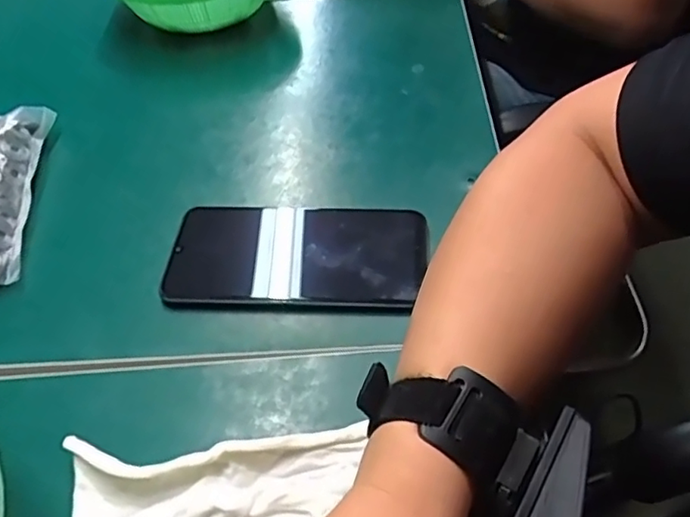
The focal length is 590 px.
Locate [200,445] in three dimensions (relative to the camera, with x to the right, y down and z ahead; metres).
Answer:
(-0.072, 0.093, 0.307)

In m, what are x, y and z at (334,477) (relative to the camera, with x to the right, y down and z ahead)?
(-0.005, 0.103, 0.286)

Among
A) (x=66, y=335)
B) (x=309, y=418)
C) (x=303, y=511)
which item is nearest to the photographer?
(x=303, y=511)

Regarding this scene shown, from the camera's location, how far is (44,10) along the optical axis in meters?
0.57

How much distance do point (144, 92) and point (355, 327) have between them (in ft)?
0.90

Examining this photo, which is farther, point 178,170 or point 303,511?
point 178,170

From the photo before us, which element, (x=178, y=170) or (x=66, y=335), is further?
(x=178, y=170)

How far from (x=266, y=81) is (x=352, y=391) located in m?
0.28

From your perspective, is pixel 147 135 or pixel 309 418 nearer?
pixel 309 418

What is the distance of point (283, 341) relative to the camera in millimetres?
337

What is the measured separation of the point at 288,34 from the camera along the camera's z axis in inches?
21.27

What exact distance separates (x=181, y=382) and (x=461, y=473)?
6.55 inches

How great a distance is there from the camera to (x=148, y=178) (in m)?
0.42

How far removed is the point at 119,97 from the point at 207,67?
75 mm

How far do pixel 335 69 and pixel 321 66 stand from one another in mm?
12

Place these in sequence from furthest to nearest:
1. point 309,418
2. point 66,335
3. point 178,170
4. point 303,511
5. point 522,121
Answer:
1. point 522,121
2. point 178,170
3. point 66,335
4. point 309,418
5. point 303,511

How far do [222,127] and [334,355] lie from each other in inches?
8.40

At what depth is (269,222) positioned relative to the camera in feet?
1.25

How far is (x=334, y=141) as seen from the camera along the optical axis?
43.4 centimetres

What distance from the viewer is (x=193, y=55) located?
512mm

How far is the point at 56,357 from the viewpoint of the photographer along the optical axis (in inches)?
13.40

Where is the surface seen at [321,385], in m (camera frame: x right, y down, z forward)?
(-0.012, 0.066, 0.316)

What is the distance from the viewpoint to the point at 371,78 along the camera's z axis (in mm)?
471
